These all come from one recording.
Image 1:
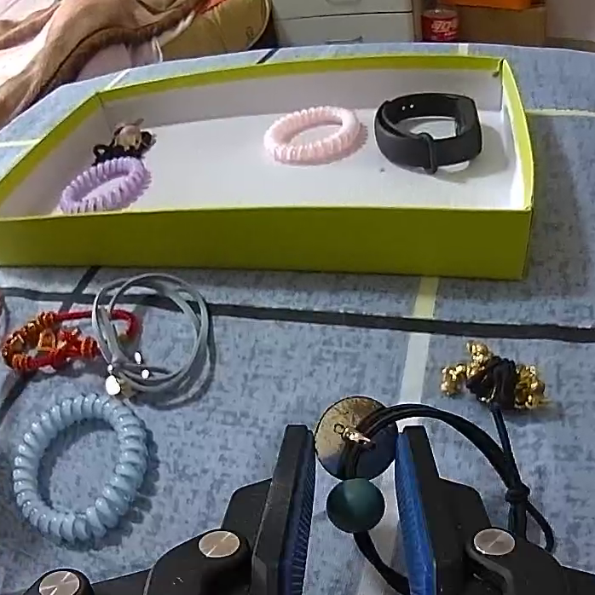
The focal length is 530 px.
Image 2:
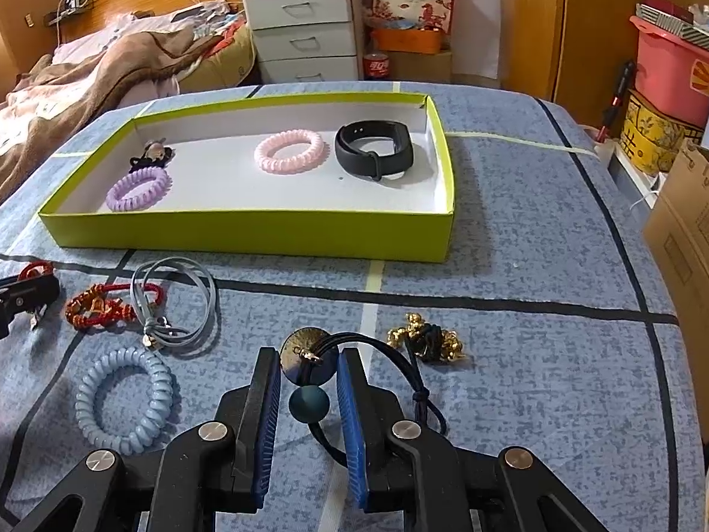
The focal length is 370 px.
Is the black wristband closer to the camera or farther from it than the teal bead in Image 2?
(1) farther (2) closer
1
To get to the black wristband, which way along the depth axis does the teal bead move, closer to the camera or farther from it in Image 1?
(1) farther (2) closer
1
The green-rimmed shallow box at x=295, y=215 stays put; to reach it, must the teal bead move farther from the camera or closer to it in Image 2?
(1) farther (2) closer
1
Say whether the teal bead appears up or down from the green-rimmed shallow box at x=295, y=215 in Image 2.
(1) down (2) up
1
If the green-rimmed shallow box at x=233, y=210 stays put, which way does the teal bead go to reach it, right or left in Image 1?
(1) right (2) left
2
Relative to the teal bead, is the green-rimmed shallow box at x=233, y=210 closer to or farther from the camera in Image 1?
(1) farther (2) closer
1
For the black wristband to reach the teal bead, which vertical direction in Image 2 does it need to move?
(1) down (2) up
1
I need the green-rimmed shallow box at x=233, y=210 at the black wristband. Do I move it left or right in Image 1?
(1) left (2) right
2
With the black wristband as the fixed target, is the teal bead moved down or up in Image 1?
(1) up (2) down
1
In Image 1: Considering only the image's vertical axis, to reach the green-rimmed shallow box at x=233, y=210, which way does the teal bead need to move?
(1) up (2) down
1
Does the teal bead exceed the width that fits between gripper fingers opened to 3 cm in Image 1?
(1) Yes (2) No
2
